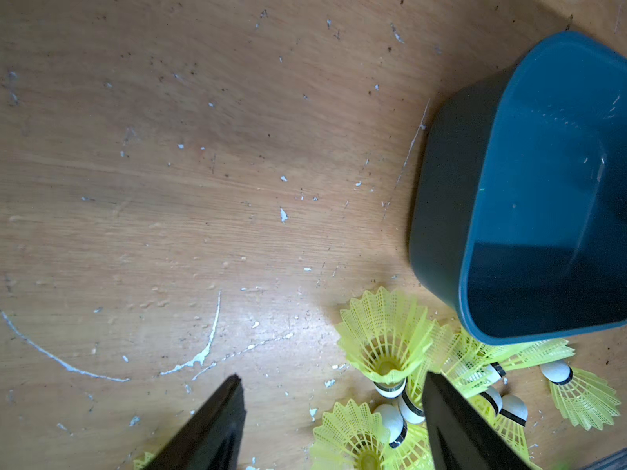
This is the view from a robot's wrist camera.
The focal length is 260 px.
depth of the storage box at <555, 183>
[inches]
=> Somewhere near 9.2 inches.
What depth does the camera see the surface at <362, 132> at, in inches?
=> 6.8 inches.
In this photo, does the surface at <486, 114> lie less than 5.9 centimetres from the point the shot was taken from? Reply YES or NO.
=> NO
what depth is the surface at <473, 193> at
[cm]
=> Approximately 13.0 centimetres.
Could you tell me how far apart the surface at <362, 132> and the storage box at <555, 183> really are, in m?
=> Straight line: 0.204 metres.
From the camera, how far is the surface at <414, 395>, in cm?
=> Somewhere near 22.1 centimetres.
